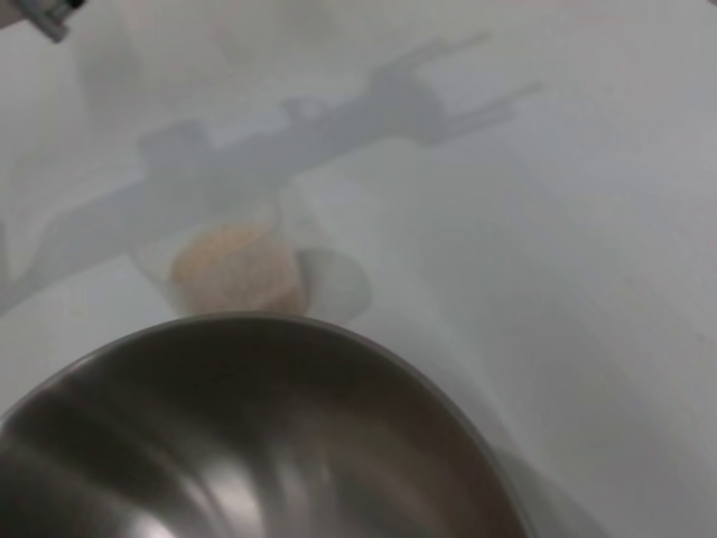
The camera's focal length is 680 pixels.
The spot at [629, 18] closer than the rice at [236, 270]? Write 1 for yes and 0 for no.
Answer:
0
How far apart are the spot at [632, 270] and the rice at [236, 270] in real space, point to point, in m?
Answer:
0.187 m
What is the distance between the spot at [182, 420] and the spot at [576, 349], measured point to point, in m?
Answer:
0.174 m
